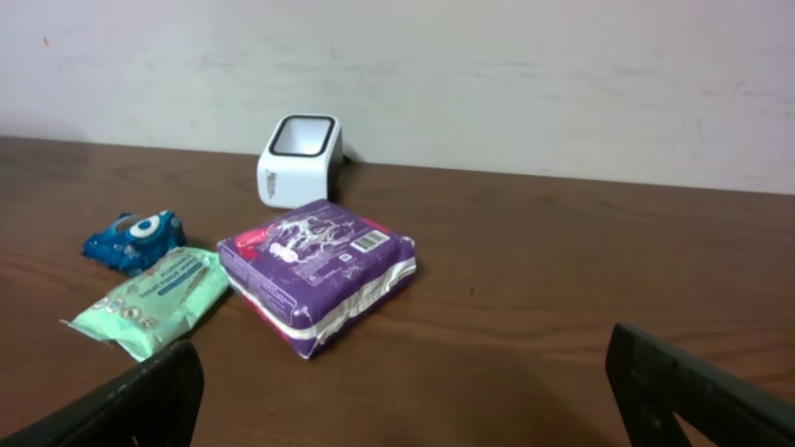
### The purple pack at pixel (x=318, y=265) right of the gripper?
No.

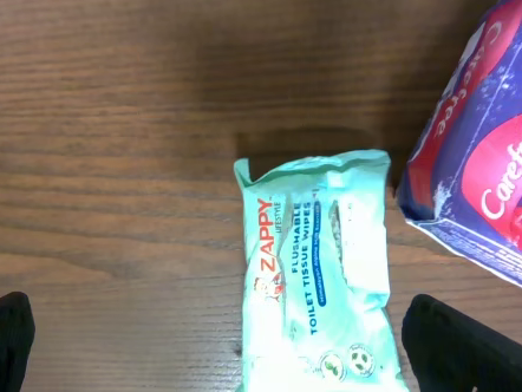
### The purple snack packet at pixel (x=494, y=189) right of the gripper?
Yes.

